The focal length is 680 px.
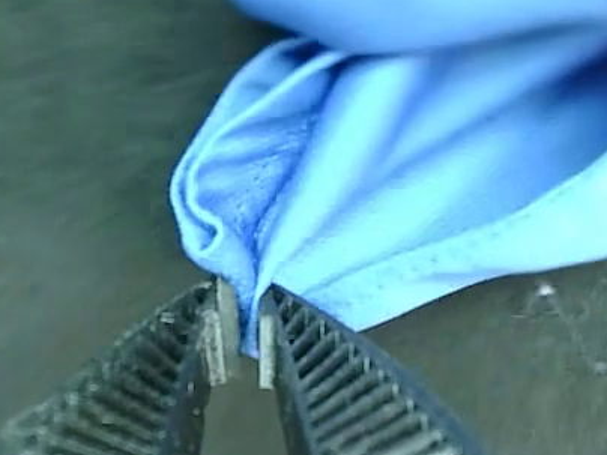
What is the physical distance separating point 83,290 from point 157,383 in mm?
66

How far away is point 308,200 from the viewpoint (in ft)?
0.41

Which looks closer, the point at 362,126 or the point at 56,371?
the point at 362,126

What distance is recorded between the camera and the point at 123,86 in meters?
0.14

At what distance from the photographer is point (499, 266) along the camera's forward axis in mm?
132

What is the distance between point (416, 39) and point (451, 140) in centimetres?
2.2

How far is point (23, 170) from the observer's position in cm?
14.3

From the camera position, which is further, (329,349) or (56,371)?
(56,371)

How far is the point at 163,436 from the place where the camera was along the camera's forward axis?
94 millimetres

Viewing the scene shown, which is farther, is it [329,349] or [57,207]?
[57,207]

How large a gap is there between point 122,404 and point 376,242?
5.7cm

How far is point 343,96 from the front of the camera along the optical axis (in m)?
0.12

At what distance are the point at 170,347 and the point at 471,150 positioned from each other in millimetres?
64

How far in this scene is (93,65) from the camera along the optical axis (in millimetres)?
134

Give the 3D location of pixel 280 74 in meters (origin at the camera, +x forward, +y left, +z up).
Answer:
(0.122, 0.004, 0.028)

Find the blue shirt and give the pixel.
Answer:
[469, 153]

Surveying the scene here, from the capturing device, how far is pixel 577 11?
0.364 feet

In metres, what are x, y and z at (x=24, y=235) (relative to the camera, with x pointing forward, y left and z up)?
(0.150, 0.061, -0.002)
